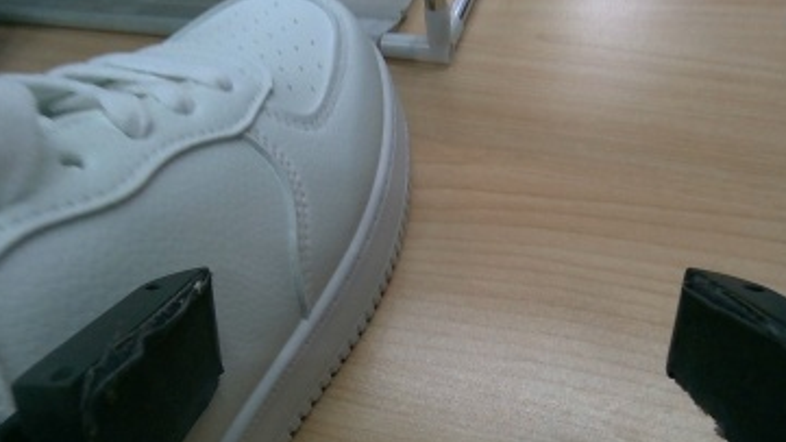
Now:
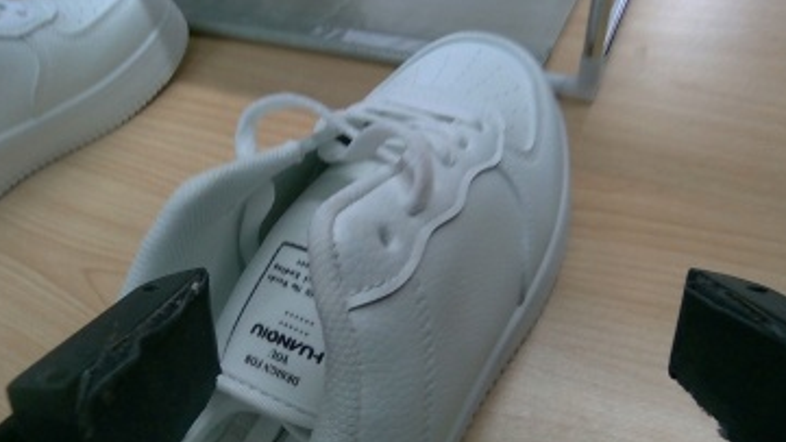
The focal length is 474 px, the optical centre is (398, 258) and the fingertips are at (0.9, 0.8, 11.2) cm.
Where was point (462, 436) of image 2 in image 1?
out of view
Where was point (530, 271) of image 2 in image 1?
[308, 273]
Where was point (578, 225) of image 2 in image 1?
[420, 207]
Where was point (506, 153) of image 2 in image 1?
[263, 119]
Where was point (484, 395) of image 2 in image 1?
[285, 435]
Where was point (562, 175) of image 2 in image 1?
[380, 145]
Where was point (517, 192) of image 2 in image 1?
[280, 169]
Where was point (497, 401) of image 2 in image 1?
out of view
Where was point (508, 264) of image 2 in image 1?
[263, 267]
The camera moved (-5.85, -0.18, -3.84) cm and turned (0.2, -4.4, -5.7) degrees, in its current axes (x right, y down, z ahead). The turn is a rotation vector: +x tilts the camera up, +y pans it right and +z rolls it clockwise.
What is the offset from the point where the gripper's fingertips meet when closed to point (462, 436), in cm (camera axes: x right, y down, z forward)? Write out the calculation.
In image 1: out of view, so can't triangulate
Depth ≈ 17.5 cm
Right of the camera = (x - centre x) × depth / focal length = (462 - 398) × 17.5 / 474 = 2.4 cm
Down from the camera = (y - centre y) × depth / focal length = (436 - 258) × 17.5 / 474 = 6.6 cm
Offset = (right, down, depth) - fingertips = (2.4, 6.6, 17.5) - (0.9, 0.8, 11.2) = (1.5, 5.8, 6.3) cm
Between the fingers? no
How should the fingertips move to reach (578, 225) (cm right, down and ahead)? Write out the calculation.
In image 1: (420, 207)
Lens distortion: small
With the camera's turn undone = (420, 207) rotated by (-0.2, 4.4, 5.7) degrees = (462, 213)
Shift in x = 462 - 578 = -116 px
Pixels from centre = 462 - 398 = 64 px
Depth = (focal length × move right - pixels from centre × move ahead) / shift = (474 × (-5.85) - 64 × (-3.84)) / (-116) = (-2772.9 - (-245.76)) / (-116) = -2527.14 / (-116) = 21.8 cm
Right of the camera = (x - centre x) × depth / focal length = (578 - 398) × 21.8 / 474 = 8.3 cm
Down from the camera = (y - centre y) × depth / focal length = (225 - 258) × 21.8 / 474 = -1.5 cm
Offset = (right, down, depth) - fingertips = (8.3, -1.5, 21.8) - (0.9, 0.8, 11.2) = (7.4, -2.3, 10.6) cm
Between the fingers? no
